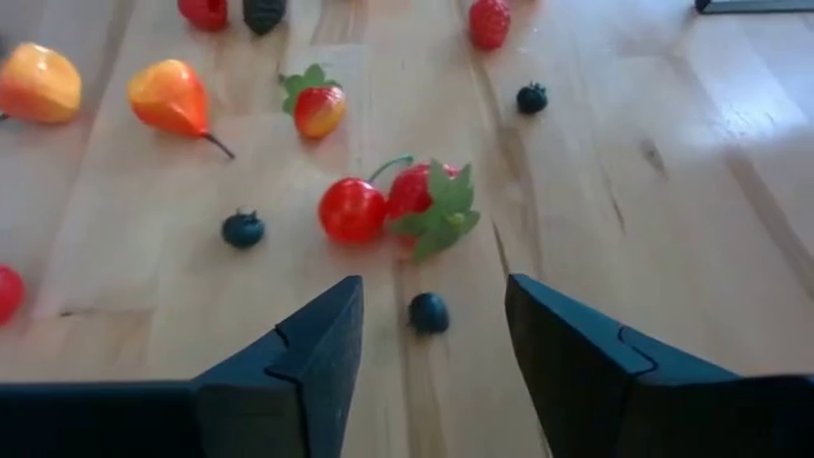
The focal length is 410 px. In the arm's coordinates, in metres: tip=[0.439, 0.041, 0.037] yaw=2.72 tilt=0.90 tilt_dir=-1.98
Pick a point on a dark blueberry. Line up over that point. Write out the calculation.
Dark blueberry: pixel (427, 312)
Where the gripper would land: (433, 344)
Error right in the image ≈ -0.002 m
Error up in the image ≈ 0.009 m
Image right, in the arm's axes = (cos(yaw), sin(yaw)) = (cos(2.72), sin(2.72)) = (-0.912, 0.409)
Image up, in the arm's axes = (-sin(yaw), cos(yaw)) = (-0.409, -0.912)
Move = error right × image right + error up × image up = -0.002 × (-0.912, 0.409) + 0.009 × (-0.409, -0.912) = (-0.002, -0.009) m
Goal = tip + move = (0.439, 0.041) + (-0.002, -0.009) = (0.437, 0.032) m
Length of the move = √((-0.002)² + (-0.009)²) = 0.009 m
Lined up to begin with (within 0.02 m)? 0.009 < 0.02, so yes
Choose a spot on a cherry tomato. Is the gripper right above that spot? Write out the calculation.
Cherry tomato: pixel (350, 209)
Where the gripper would land: (433, 344)
Error right in the image ≈ -0.030 m
Error up in the image ≈ 0.045 m
Image right, in the arm's axes = (cos(yaw), sin(yaw)) = (cos(2.72), sin(2.72)) = (-0.912, 0.409)
Image up, in the arm's axes = (-sin(yaw), cos(yaw)) = (-0.409, -0.912)
Move = error right × image right + error up × image up = -0.030 × (-0.912, 0.409) + 0.045 × (-0.409, -0.912) = (0.009, -0.053) m
Goal = tip + move = (0.439, 0.041) + (0.009, -0.053) = (0.448, -0.012) m
Length of the move = √(0.009² + (-0.053)²) = 0.054 m
Lined up (within 0.02 m)? 0.054 ≥ 0.02, so no
